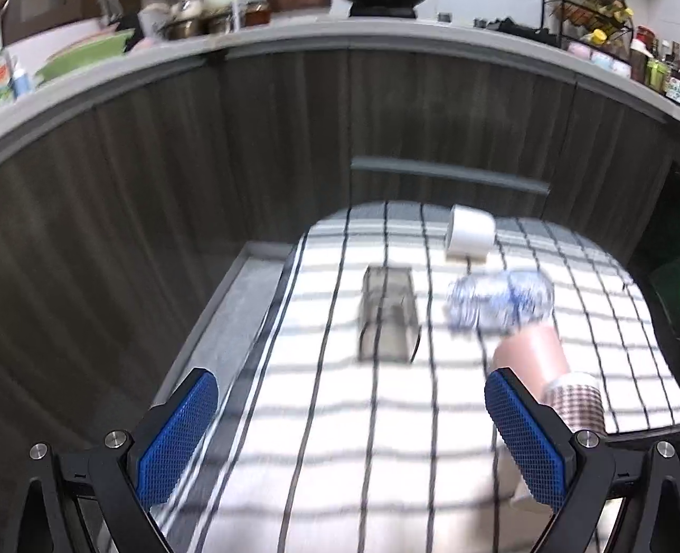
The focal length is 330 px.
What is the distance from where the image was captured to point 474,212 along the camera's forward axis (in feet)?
1.43

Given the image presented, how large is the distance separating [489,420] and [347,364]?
161 millimetres

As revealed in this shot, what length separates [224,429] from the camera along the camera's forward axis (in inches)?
10.76

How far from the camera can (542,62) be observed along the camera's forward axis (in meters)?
0.56

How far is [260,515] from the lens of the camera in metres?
0.20

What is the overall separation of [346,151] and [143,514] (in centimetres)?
91.6

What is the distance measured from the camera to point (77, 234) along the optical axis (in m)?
0.44

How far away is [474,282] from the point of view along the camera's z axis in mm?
338

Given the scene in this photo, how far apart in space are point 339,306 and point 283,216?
28.69 inches

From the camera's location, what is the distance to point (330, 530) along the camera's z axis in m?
0.20

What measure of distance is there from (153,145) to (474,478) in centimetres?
80.6

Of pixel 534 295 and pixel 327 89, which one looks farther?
pixel 327 89

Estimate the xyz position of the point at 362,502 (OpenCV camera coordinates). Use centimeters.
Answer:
(1.7, 18.6, 22.1)

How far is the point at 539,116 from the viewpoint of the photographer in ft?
2.16

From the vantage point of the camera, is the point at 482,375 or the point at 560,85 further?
the point at 560,85

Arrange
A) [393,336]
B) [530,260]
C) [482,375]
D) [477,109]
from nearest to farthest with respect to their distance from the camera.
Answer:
1. [482,375]
2. [393,336]
3. [530,260]
4. [477,109]

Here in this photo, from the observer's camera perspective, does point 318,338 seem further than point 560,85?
No

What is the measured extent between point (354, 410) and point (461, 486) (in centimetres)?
12.8

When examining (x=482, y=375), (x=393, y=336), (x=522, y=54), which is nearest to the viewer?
(x=482, y=375)

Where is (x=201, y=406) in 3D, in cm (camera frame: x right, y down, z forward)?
(-4.6, 4.3, 9.4)

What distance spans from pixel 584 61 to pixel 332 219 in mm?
758

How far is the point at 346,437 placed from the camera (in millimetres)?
273

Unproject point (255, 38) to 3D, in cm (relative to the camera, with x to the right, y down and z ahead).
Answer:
(-22.3, -61.2, 65.3)
